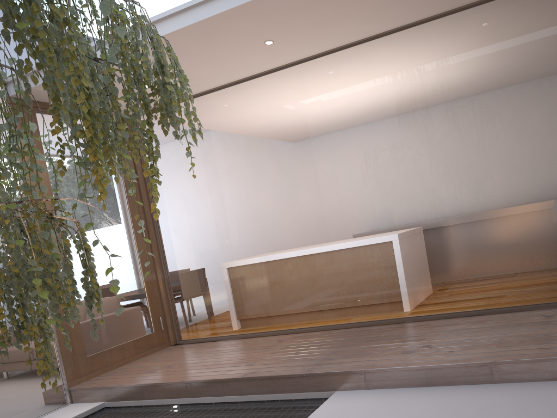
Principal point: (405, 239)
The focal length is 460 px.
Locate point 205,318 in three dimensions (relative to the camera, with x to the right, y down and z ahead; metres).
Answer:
(-2.08, 0.82, 4.76)

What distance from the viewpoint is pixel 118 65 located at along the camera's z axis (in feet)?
4.72

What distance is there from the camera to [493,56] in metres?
3.57

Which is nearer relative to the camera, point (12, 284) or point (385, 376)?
point (12, 284)

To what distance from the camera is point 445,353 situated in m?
2.96

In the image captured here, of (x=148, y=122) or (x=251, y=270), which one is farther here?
(x=251, y=270)

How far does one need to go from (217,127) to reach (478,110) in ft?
8.37

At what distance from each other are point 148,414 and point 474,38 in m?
3.75

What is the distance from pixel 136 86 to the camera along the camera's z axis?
1501 millimetres

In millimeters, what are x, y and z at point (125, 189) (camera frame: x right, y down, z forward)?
(-2858, -509, 4630)

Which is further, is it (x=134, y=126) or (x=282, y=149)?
(x=282, y=149)

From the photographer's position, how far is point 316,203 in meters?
4.20

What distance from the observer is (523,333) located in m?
3.07

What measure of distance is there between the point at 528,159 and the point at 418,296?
4.79ft

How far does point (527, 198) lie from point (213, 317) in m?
3.34

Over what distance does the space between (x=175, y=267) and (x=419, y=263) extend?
2.69 metres

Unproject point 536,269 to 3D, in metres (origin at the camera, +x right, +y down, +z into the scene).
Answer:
(1.03, 0.24, 3.64)

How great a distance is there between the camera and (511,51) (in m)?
3.52

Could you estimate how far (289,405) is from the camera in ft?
10.0

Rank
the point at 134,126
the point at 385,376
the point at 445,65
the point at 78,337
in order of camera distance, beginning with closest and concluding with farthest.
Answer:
the point at 134,126 < the point at 385,376 < the point at 445,65 < the point at 78,337

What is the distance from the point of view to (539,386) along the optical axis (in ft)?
8.32

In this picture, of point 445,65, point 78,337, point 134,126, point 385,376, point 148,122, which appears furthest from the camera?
point 78,337

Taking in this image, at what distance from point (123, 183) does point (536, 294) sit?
4157 mm
